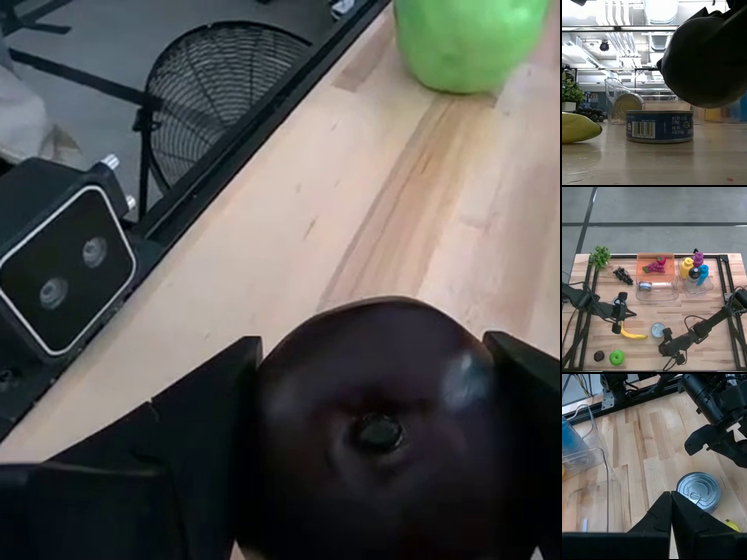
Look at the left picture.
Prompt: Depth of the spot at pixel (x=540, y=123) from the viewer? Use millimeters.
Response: 263 millimeters.

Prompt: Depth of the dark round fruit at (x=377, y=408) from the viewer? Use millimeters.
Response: 76 millimeters.

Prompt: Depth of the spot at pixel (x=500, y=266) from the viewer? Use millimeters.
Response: 200 millimeters.

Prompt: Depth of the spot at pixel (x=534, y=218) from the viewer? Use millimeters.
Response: 217 millimeters.

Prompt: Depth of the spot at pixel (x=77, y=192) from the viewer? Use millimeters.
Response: 153 millimeters.

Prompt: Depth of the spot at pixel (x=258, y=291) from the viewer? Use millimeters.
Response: 194 millimeters.

